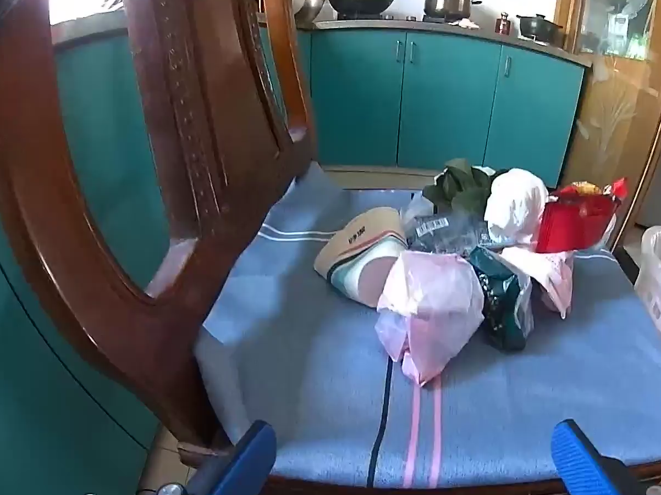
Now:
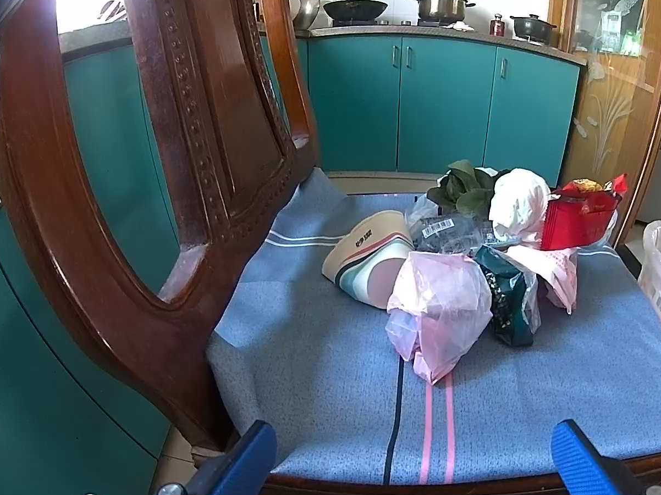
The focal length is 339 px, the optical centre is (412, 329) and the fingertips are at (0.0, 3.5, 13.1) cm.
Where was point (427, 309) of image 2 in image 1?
[417, 310]
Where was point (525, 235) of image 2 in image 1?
[521, 236]
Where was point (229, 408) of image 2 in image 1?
[214, 404]
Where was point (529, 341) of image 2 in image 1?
[521, 345]
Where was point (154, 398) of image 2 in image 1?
[141, 394]
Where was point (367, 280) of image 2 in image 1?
[358, 278]
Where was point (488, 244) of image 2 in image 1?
[482, 244]
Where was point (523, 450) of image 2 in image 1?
[511, 457]
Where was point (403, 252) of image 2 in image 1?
[396, 251]
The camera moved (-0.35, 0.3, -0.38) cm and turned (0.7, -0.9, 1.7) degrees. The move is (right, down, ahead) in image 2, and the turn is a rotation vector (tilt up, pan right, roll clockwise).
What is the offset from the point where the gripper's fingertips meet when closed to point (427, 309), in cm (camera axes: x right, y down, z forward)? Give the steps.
Match in image 1: (417, 310)
Lens distortion: small
Corrected for the turn = (417, 310) rotated by (-0.7, 0.9, -1.7) degrees = (422, 314)
Shift in x = 422 - 427 = -5 px, too small to triangulate
Depth: about 21.4 cm
Right of the camera = (x - centre x) * depth / focal length = (427 - 412) * 21.4 / 339 = 0.9 cm
Down from the camera = (y - centre y) * depth / focal length = (309 - 329) * 21.4 / 339 = -1.3 cm
Offset = (right, down, depth) - fingertips = (0.9, -1.3, 21.4) - (0.0, 3.5, 13.1) = (0.9, -4.8, 8.3) cm
If I closed now, would that point be between the fingertips? no
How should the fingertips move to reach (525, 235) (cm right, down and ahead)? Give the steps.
Match in image 1: (521, 236)
Lens distortion: small
Corrected for the turn = (521, 236) rotated by (-0.7, 0.9, -1.7) degrees = (524, 237)
Shift in y = 237 - 235 = 2 px, too small to triangulate
Depth: about 25.6 cm
Right of the camera: about 9.2 cm
Down from the camera: about -7.7 cm
Offset = (right, down, depth) - fingertips = (9.2, -7.7, 25.6) - (0.0, 3.5, 13.1) = (9.2, -11.2, 12.5) cm
If I closed now, would that point be between the fingertips? no
